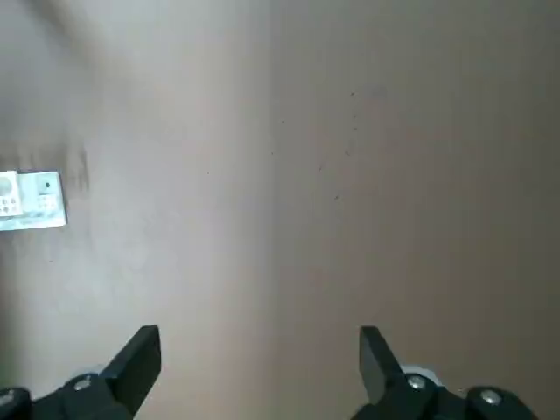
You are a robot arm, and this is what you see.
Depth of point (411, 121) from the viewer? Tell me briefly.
The depth of point (411, 121) is 56.4 centimetres.
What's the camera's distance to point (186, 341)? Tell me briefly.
Point (186, 341) lies at roughly 63.5 centimetres from the camera.
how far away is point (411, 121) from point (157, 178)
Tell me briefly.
Measured point to point, point (157, 178) and point (411, 121) are 45.1 centimetres apart.
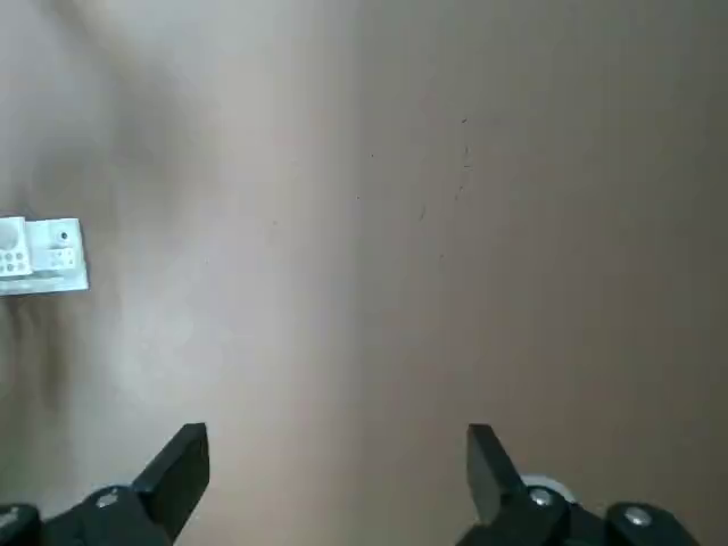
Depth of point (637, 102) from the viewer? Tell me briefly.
The depth of point (637, 102) is 54.5 centimetres.
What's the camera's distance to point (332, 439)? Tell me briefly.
Point (332, 439) lies at roughly 62.2 centimetres from the camera.
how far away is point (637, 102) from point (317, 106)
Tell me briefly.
Measured point to point, point (317, 106) and point (637, 102) are 40.3 centimetres apart.
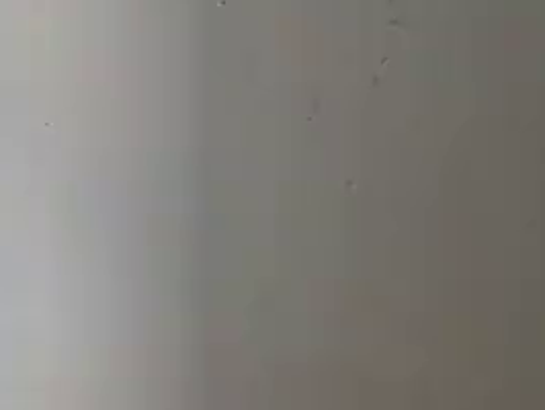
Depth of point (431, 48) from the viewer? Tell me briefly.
The depth of point (431, 48) is 58.1 centimetres.
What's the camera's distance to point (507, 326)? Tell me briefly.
Point (507, 326) lies at roughly 60.1 centimetres from the camera.
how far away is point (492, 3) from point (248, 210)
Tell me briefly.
Measured point to point, point (248, 210) and point (492, 3) are 22.8 centimetres apart.
